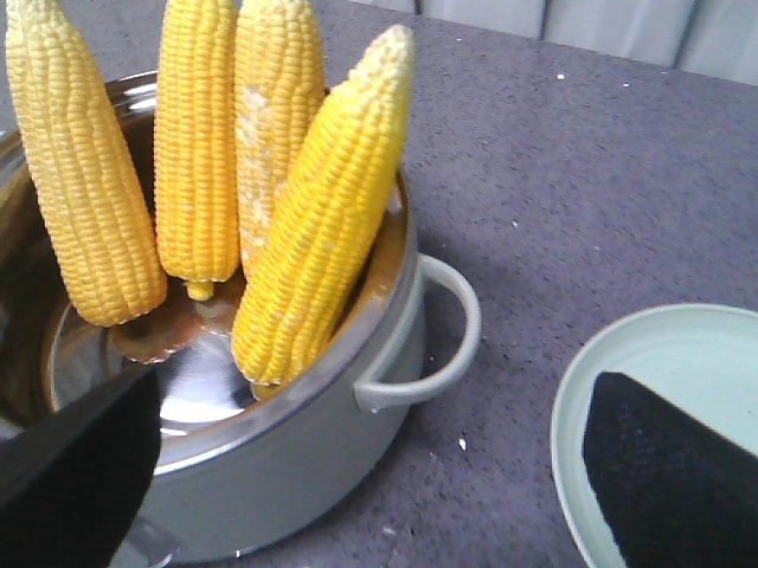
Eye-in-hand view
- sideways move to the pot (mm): left by 50
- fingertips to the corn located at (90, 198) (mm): 244
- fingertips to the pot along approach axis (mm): 82
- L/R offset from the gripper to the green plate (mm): right by 187
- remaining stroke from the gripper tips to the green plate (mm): 206
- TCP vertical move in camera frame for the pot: down
